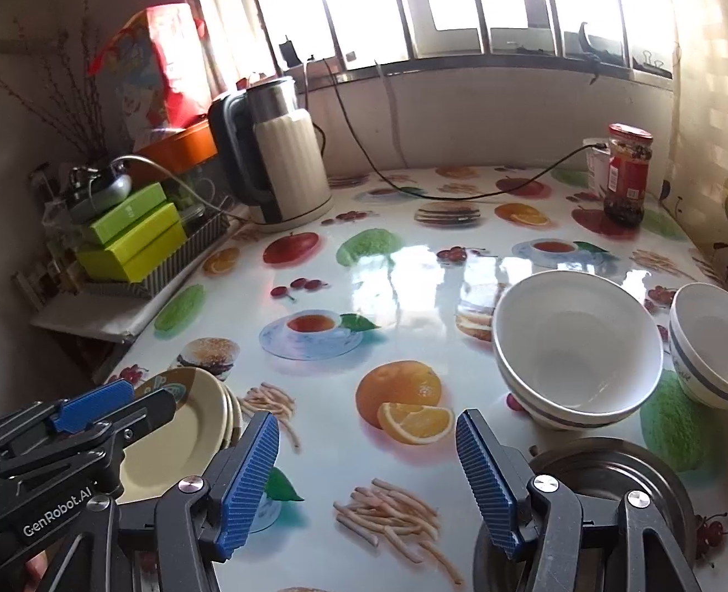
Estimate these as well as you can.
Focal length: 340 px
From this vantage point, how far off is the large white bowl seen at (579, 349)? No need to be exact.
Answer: Approximately 19 cm.
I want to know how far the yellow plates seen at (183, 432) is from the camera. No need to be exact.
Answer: Approximately 23 cm.
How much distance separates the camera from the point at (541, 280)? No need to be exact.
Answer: Approximately 21 cm.
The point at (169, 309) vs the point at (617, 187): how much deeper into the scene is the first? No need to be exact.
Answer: Approximately 8 cm.
